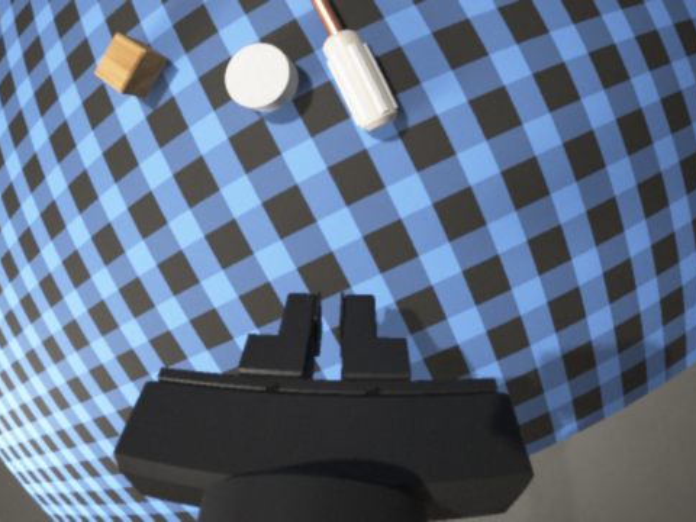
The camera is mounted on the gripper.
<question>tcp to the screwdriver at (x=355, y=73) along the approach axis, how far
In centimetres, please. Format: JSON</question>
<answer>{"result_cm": 5.1}</answer>
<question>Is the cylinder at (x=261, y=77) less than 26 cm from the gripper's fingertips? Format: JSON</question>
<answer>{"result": true}</answer>
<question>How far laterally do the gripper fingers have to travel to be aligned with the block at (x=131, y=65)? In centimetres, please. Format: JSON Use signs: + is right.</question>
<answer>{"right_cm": -11.1}</answer>
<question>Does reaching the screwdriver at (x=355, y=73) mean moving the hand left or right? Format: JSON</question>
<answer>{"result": "right"}</answer>
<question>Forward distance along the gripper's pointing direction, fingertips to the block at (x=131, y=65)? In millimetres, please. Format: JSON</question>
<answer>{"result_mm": 56}</answer>
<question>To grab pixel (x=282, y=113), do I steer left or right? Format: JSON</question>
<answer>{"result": "left"}</answer>
